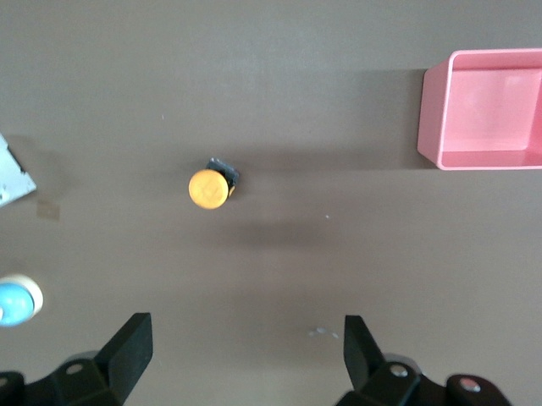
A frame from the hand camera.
[request] Quick check: how far is pixel (165, 319) from the yellow button seen at (208, 188)? (in m)
[reply] 0.237 m
[request] In this picture, how far from the camera is the yellow button seen at (208, 188)? (in m)
[reply] 0.319 m
[request] How far does pixel (513, 366) lie from the point of view of this shot? (in m)
[reply] 0.465 m
[request] closer one? pixel (165, 319) / pixel (15, 134)
[reply] pixel (15, 134)
